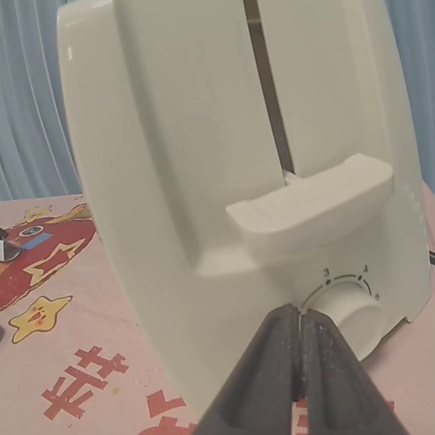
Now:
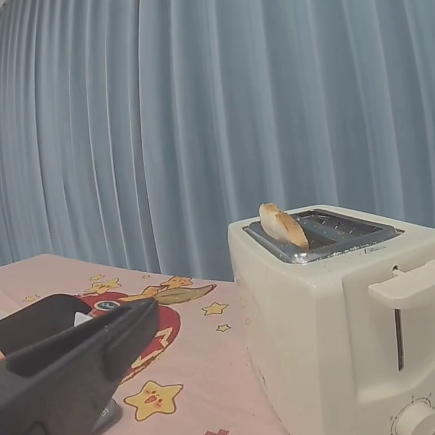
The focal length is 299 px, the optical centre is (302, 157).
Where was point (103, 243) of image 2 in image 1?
[57, 182]
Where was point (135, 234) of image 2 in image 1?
hidden
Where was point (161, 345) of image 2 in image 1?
[67, 258]
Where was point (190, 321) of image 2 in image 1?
[106, 228]
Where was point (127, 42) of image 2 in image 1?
out of view
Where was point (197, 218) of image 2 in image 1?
hidden
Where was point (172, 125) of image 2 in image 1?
hidden
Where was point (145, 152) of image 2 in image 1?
hidden
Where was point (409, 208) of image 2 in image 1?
hidden
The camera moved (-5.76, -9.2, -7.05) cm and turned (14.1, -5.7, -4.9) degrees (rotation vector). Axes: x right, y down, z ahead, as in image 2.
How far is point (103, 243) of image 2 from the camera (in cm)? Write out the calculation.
Same point in image 1: (57, 182)
Lens distortion: too large to triangulate
Depth ≈ 144.3 cm
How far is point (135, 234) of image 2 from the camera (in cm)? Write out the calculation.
Same point in image 1: hidden, so can't triangulate
Depth ≈ 128.6 cm
